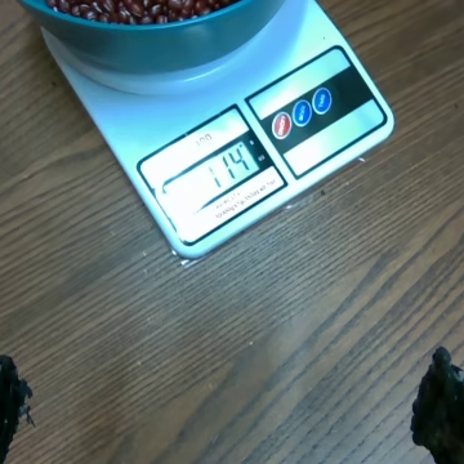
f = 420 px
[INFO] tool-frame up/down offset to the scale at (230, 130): 2 centimeters up
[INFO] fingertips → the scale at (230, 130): 17 centimeters
